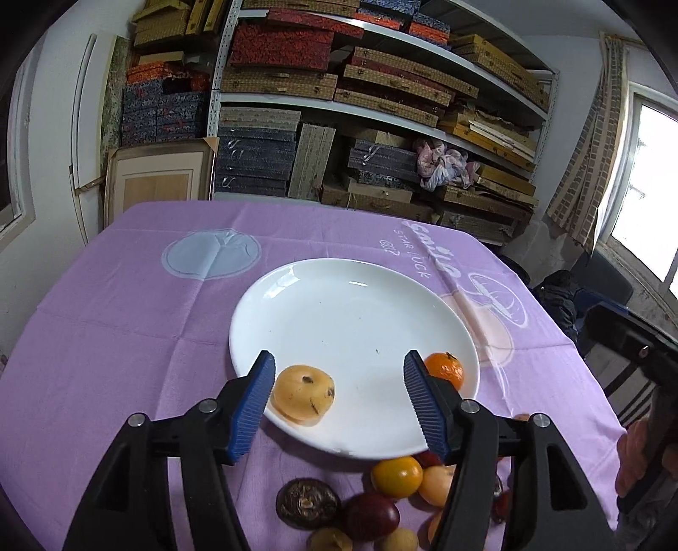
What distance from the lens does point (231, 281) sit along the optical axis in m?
0.330

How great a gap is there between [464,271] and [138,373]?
1.856 feet

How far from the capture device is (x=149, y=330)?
23.2cm

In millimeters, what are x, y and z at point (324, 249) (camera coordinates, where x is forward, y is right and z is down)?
(445, -26, -66)

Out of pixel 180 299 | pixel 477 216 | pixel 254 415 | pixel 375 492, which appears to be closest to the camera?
pixel 254 415

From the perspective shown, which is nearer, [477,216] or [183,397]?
[183,397]

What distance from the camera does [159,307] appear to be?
0.858 ft

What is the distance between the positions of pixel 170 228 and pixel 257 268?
0.225 metres

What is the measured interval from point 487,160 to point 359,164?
0.799 m

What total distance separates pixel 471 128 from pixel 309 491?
4.922 feet

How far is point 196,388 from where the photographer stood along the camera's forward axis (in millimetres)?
199

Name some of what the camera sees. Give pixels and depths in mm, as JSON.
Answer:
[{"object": "plate", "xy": [339, 297], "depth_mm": 332}]

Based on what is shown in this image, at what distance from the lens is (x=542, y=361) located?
1.043ft

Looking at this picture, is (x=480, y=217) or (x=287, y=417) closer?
(x=287, y=417)

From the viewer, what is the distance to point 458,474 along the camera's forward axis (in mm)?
49

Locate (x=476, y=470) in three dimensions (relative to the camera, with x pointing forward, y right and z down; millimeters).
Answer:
(48, 35, 47)

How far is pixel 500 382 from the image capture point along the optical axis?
27.0cm

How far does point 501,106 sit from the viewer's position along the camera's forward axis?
3.858 feet
